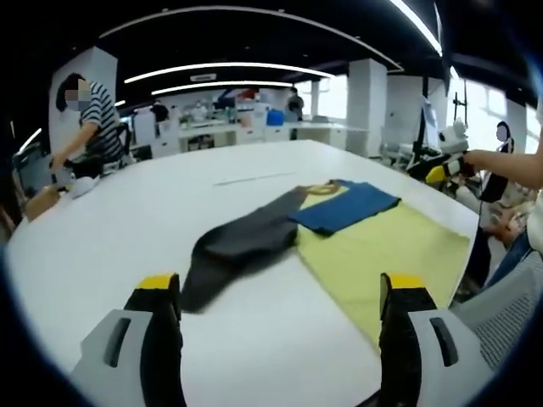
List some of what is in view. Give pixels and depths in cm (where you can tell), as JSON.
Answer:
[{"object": "white table", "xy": [127, 220], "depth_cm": 32.2}, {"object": "yellow shirt", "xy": [386, 250], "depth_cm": 26.4}, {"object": "dark grey sleeve", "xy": [237, 250], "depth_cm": 25.2}, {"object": "mesh chair", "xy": [505, 301]}, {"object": "striped shirt", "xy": [89, 119]}]

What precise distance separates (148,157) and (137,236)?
7.551 feet

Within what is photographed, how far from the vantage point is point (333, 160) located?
30.45 inches

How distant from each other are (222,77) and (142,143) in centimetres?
486.0

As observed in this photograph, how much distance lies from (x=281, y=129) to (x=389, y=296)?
265.9 cm

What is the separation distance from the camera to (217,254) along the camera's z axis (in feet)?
0.772

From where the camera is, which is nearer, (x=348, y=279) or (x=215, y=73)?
(x=348, y=279)

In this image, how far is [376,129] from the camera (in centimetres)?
362.9

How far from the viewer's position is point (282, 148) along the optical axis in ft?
3.126

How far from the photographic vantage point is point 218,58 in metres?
3.456

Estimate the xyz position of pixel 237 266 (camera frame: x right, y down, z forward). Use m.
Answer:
(-0.058, 0.094, 0.235)

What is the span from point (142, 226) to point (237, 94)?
6205 millimetres

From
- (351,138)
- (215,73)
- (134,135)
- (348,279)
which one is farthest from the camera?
(215,73)

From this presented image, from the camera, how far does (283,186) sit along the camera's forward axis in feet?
1.642

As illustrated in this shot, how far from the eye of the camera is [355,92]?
11.785ft

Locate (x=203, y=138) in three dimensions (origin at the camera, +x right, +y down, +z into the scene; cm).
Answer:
(-209.8, -168.1, 446.2)

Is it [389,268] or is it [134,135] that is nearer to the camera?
[389,268]

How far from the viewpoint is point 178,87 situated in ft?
15.033
